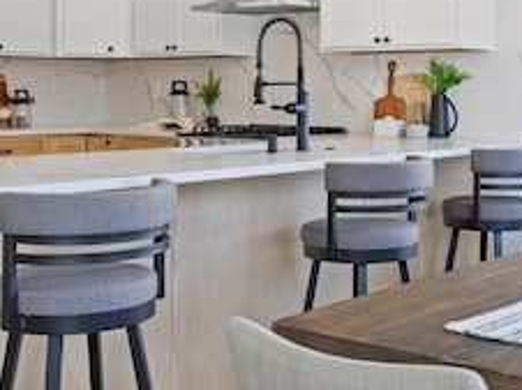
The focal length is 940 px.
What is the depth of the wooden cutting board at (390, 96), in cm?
516.8
